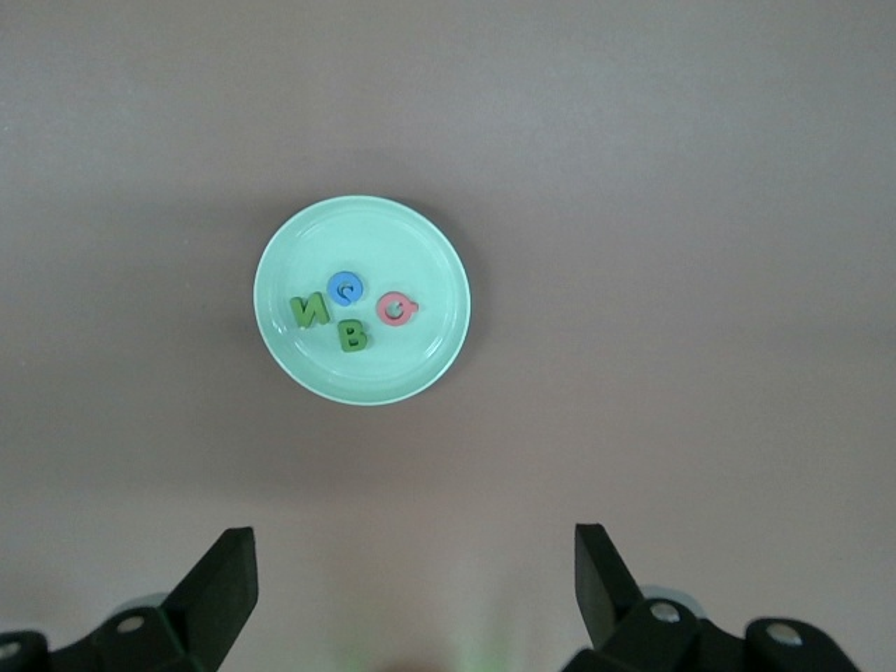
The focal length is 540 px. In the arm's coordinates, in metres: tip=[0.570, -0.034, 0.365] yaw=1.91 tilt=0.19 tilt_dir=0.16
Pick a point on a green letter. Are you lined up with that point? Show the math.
Green letter: pixel (315, 308)
Where the gripper would land: (448, 287)
Error right in the image ≈ -0.126 m
Error up in the image ≈ -0.019 m
Image right, in the arm's axes = (cos(yaw), sin(yaw)) = (cos(1.91), sin(1.91)) = (-0.333, 0.943)
Image up, in the arm's axes = (-sin(yaw), cos(yaw)) = (-0.943, -0.333)
Move = error right × image right + error up × image up = -0.126 × (-0.333, 0.943) + (-0.019) × (-0.943, -0.333) = (0.060, -0.112) m
Target = tip + move = (0.570, -0.034) + (0.060, -0.112) = (0.630, -0.146) m
Length of the move = √(0.060² + (-0.112)²) = 0.127 m
Lined up (within 0.02 m)? 0.127 ≥ 0.02, so no
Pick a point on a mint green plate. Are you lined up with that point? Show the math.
Mint green plate: pixel (368, 237)
Where the gripper would land: (448, 287)
Error right in the image ≈ -0.073 m
Error up in the image ≈ 0.047 m
Image right, in the arm's axes = (cos(yaw), sin(yaw)) = (cos(1.91), sin(1.91)) = (-0.333, 0.943)
Image up, in the arm's axes = (-sin(yaw), cos(yaw)) = (-0.943, -0.333)
Move = error right × image right + error up × image up = -0.073 × (-0.333, 0.943) + 0.047 × (-0.943, -0.333) = (-0.020, -0.084) m
Target = tip + move = (0.570, -0.034) + (-0.020, -0.084) = (0.550, -0.118) m
Length of the move = √((-0.020)² + (-0.084)²) = 0.086 m
Lined up (within 0.02 m)? 0.086 ≥ 0.02, so no
